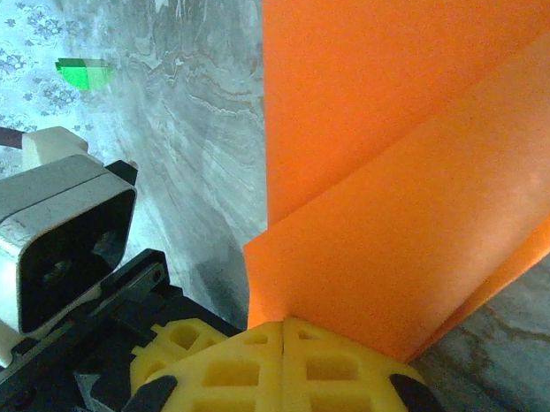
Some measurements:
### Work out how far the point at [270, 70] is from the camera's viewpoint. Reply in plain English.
About 0.086m.

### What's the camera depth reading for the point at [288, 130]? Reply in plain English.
The point at [288, 130] sits about 0.082m away.

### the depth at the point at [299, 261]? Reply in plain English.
0.080m or so.

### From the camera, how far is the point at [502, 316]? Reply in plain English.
Estimated at 0.058m.

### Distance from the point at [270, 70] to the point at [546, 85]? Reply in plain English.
I'd say 0.059m.

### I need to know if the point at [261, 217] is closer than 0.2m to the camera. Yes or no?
Yes.

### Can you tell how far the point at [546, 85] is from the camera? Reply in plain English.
0.042m or so.

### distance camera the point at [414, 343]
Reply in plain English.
Looks like 0.066m.

